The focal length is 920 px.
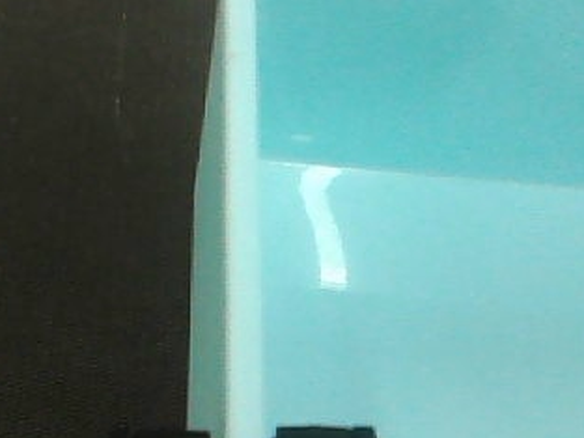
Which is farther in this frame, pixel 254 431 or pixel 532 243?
pixel 532 243

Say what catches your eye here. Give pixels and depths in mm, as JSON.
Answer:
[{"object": "bin", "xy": [545, 377], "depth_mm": 235}]

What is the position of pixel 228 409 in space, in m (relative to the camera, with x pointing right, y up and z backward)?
(-0.007, -0.021, -0.101)

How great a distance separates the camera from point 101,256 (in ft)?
0.972

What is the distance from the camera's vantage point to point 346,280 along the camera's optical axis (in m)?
0.241

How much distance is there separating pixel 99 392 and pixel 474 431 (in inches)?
4.49

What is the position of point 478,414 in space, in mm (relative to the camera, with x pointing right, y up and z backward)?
(45, -48, -229)

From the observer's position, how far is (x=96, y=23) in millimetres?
338

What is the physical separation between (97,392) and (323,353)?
0.270ft

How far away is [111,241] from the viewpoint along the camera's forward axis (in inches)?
11.75

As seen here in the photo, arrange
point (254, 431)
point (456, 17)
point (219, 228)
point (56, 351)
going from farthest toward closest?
point (56, 351) → point (456, 17) → point (219, 228) → point (254, 431)

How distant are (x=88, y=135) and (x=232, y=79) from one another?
0.663 ft

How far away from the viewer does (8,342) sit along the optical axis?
282 millimetres

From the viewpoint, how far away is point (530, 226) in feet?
0.813

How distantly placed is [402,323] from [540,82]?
6.8 centimetres

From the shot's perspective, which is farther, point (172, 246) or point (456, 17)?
point (172, 246)

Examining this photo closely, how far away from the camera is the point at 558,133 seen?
23.5cm

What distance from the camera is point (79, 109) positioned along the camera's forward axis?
0.321 meters
